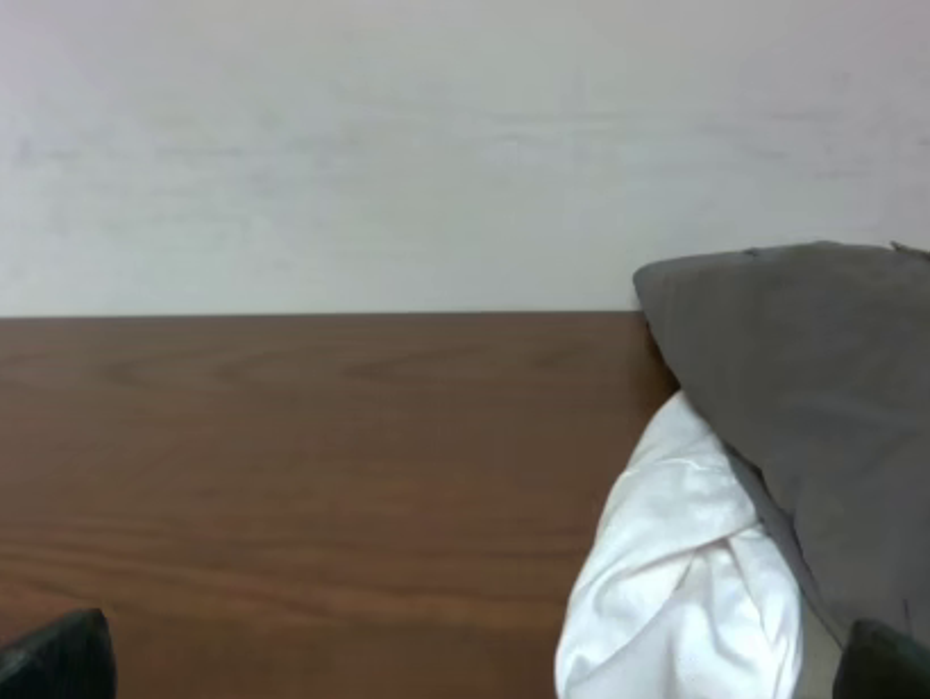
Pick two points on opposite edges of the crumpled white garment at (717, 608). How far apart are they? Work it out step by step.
Real span ~ 9.2 cm
Endpoints: (570, 602), (804, 613)
Span in pixels = sqrt((804 - 570)**2 + (613 - 602)**2) = 234 px
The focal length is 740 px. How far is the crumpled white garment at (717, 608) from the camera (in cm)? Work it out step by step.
Distance from the camera = focal length * real span / span in pixels = 740 * 9.2 / 234 = 29.1 cm
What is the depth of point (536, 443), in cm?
44.7
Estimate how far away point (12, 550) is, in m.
0.387
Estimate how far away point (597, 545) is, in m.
0.341
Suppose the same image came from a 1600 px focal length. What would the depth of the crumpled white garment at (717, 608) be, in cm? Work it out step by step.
Distance from the camera = focal length * real span / span in pixels = 1600 * 9.2 / 234 = 62.9 cm
